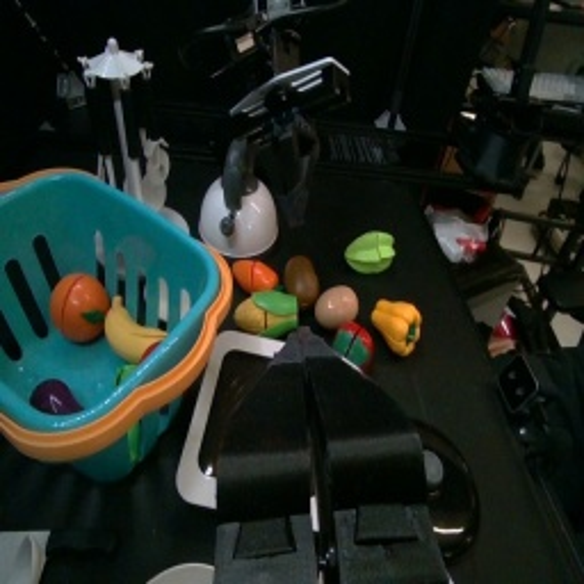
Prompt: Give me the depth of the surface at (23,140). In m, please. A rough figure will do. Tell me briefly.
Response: I'd estimate 0.62 m.

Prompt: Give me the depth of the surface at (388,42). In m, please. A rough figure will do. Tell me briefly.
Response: I'd estimate 0.83 m.

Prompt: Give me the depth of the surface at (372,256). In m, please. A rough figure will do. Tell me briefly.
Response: I'd estimate 0.54 m.

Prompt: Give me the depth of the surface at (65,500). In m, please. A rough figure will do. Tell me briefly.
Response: I'd estimate 0.31 m.

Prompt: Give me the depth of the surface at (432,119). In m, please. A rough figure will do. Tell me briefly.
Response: I'd estimate 0.96 m.

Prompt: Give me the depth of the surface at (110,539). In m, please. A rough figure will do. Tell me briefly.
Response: I'd estimate 0.29 m.

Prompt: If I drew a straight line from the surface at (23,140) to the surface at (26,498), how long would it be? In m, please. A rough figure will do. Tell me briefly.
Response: Roughly 0.52 m.

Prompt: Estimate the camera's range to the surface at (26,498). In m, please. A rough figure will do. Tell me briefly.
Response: The depth is 0.31 m.

